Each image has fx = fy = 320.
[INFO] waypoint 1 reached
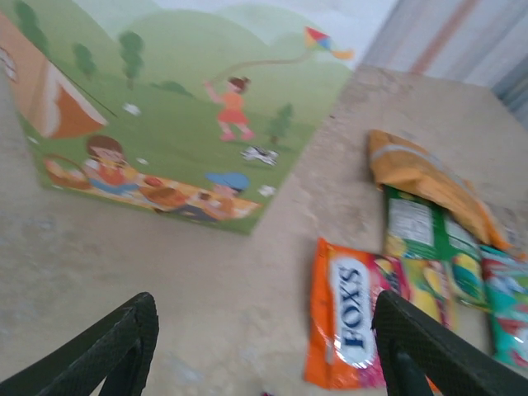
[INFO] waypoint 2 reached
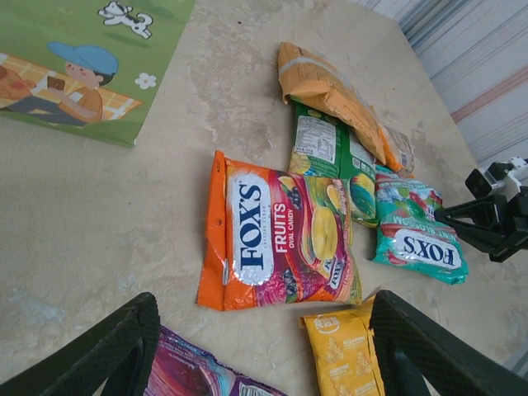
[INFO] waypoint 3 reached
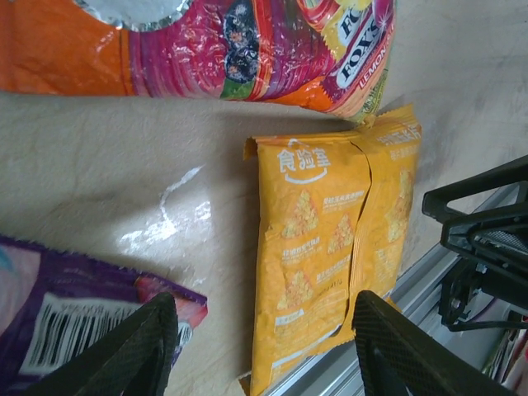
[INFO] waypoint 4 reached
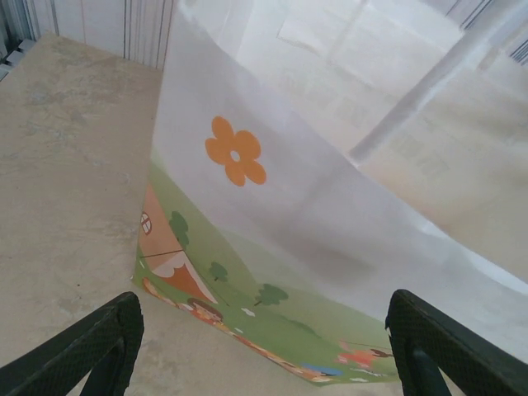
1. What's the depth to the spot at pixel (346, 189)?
0.089 metres
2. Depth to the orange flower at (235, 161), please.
0.107 metres
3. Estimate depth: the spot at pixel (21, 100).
0.363 metres
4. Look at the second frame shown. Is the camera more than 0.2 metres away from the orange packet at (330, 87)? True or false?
true
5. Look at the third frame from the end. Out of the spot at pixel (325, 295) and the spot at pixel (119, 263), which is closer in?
the spot at pixel (119, 263)
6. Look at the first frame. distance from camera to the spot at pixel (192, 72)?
0.178 metres
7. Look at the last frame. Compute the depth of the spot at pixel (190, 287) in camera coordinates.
0.225 metres
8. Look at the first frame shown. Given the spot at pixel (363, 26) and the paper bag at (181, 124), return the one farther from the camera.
the paper bag at (181, 124)
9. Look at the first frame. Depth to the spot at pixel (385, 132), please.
0.485 metres
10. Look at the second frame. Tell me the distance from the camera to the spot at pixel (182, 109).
0.325 metres
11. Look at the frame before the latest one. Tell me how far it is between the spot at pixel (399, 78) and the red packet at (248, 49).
0.136 metres
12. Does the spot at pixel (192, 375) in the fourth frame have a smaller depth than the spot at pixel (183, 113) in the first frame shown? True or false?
false
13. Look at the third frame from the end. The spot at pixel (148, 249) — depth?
0.249 metres
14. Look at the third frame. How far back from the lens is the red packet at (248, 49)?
0.098 metres
